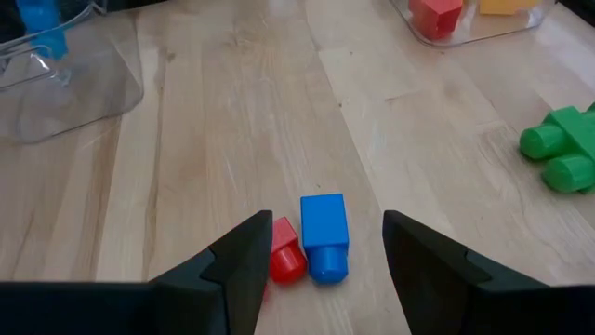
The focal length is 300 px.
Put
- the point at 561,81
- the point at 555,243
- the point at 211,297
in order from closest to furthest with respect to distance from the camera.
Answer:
the point at 211,297 < the point at 555,243 < the point at 561,81

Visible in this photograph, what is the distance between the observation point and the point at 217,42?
39.8cm

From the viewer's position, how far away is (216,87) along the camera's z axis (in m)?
0.35

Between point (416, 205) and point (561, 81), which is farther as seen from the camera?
point (561, 81)

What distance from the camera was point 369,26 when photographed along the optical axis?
380 millimetres

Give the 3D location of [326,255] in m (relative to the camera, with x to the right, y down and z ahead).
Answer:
(0.018, 0.058, 0.200)

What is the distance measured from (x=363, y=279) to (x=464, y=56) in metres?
0.27

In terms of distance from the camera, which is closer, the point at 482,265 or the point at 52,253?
the point at 482,265

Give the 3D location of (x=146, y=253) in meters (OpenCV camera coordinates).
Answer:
(-0.126, 0.069, 0.245)

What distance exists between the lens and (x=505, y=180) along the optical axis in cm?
24.6

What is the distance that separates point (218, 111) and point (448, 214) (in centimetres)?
24.5

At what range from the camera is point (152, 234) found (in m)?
0.25

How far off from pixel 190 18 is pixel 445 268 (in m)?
0.49

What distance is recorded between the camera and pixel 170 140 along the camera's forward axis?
0.31 m

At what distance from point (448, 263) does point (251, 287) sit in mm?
48

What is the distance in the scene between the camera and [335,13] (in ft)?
1.33

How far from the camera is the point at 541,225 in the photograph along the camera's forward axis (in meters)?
0.22
